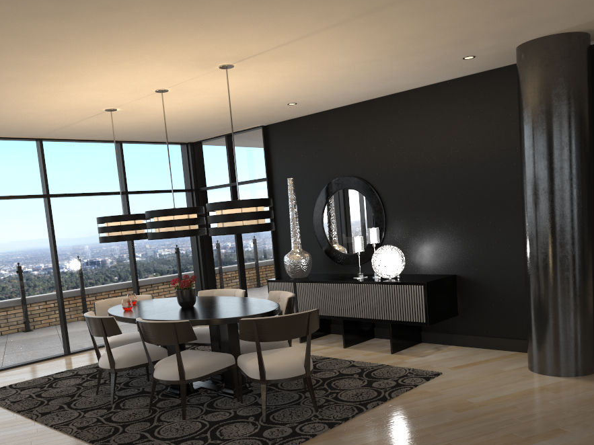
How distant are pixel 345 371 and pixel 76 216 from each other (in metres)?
4.23

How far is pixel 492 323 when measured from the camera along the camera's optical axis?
6.00m

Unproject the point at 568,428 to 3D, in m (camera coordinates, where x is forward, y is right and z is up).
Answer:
(3.77, 1.76, -1.33)

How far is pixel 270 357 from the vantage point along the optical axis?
4.54 m

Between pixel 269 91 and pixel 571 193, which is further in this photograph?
pixel 269 91

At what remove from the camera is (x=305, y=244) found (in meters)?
7.65

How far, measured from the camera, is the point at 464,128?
6.11 metres

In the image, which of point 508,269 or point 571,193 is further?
point 508,269

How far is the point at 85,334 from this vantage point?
763cm

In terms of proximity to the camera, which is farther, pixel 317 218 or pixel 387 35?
pixel 317 218

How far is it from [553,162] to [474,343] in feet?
6.99

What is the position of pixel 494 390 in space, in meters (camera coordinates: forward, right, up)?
(4.66, 1.58, -1.34)

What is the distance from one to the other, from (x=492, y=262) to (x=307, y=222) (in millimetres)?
2470

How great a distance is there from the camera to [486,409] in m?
4.24

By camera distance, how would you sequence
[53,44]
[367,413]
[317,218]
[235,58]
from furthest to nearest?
[317,218], [235,58], [367,413], [53,44]

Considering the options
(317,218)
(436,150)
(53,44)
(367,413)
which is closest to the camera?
(53,44)

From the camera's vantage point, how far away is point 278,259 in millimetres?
8012

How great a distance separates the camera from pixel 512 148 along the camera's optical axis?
579 cm

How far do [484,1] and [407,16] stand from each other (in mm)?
468

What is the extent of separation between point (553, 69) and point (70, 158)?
5.68 metres

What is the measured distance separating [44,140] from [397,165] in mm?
4302

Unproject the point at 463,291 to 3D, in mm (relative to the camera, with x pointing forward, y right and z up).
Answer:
(6196, 1730, -720)

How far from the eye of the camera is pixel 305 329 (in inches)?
173
